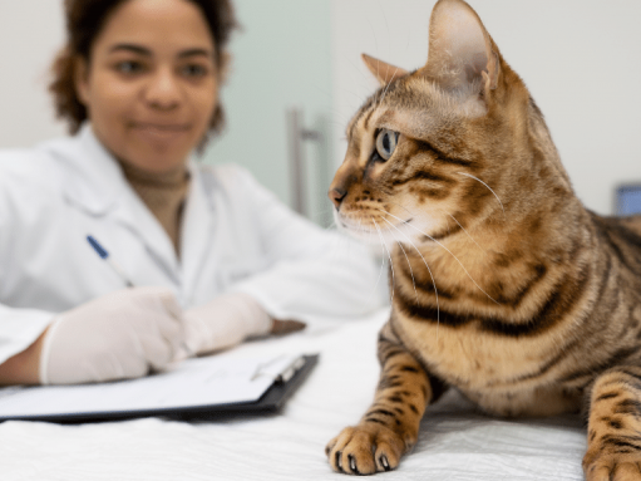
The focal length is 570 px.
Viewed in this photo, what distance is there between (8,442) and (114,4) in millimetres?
887

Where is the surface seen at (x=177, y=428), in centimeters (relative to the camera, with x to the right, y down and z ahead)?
(-12, 16, 50)

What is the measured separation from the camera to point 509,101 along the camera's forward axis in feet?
1.42

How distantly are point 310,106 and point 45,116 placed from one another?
90cm

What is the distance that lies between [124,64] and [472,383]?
2.87ft

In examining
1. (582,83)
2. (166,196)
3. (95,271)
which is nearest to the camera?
(582,83)

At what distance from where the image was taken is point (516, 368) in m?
0.46

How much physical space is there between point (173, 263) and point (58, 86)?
55 centimetres

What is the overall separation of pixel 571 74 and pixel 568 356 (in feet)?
0.75

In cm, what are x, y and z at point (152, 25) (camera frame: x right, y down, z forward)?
(-31, -40, 105)

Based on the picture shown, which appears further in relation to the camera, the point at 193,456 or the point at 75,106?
the point at 75,106

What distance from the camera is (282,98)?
1.72 meters

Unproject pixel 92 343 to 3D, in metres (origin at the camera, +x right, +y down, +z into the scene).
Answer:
(-0.26, 0.11, 0.63)

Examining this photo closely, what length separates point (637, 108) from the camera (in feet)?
2.01

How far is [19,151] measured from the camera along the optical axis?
1102 millimetres

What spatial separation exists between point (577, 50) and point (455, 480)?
12.1 inches

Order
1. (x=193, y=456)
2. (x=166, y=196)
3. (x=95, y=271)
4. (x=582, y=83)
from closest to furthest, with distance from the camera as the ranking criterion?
(x=193, y=456) → (x=582, y=83) → (x=95, y=271) → (x=166, y=196)

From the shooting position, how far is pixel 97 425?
0.52 meters

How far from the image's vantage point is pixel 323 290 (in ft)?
3.63

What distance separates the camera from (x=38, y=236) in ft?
3.28

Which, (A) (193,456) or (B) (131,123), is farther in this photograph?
(B) (131,123)

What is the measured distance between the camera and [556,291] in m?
0.46

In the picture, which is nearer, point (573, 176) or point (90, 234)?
point (573, 176)
